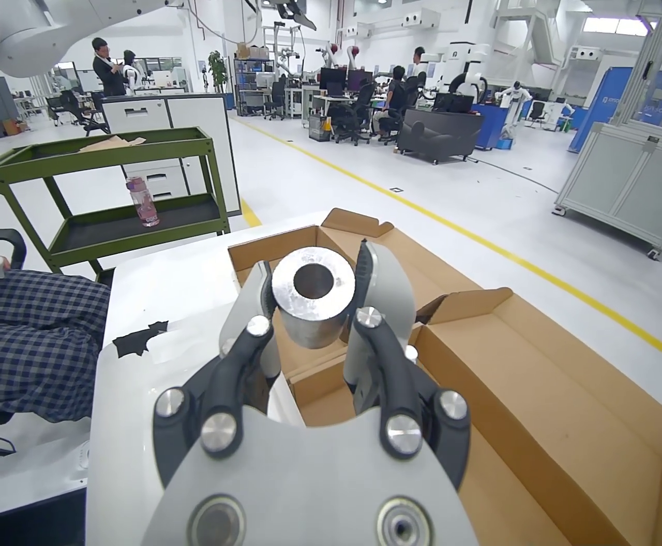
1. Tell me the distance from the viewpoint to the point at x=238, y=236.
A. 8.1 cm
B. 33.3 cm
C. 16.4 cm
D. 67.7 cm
D.
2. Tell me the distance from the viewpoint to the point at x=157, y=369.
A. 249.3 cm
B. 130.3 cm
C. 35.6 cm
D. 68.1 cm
C.
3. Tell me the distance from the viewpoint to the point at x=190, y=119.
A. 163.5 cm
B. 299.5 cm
A.
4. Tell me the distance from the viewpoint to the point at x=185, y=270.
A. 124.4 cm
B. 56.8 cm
B.
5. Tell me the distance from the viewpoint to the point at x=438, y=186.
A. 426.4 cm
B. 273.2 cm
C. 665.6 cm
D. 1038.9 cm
B.
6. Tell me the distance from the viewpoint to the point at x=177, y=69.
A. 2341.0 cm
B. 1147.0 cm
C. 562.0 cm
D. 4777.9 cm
C.
